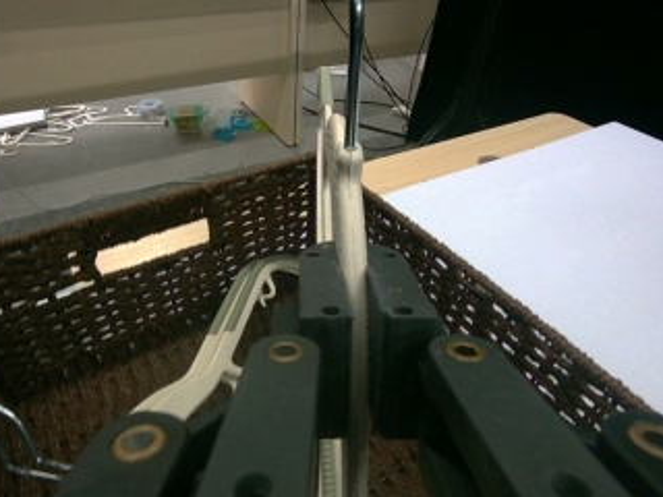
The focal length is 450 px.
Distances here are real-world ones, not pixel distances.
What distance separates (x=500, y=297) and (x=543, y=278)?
23.0 cm

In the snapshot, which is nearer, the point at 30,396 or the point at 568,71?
the point at 30,396

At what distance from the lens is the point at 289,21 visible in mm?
1555

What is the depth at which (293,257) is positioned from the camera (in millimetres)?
383

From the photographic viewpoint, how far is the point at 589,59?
120.1 cm

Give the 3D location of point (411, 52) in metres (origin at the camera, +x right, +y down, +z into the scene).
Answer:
(0.328, -0.813, 1.876)

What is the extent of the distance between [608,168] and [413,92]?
5.374ft

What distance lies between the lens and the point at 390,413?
0.082 metres

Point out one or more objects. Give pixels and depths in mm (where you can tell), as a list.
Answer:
- basket (27, 301): 271 mm
- hanger (340, 195)

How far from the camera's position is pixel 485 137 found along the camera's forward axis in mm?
692

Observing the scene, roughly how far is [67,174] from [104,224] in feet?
5.375

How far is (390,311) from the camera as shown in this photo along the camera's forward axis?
0.080 m

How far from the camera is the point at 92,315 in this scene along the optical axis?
0.305 m

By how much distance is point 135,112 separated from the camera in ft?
6.726

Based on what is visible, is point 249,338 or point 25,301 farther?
point 249,338

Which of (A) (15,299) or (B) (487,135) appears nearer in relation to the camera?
(A) (15,299)

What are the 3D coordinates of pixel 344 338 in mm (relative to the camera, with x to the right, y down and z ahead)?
(2, 16, 81)
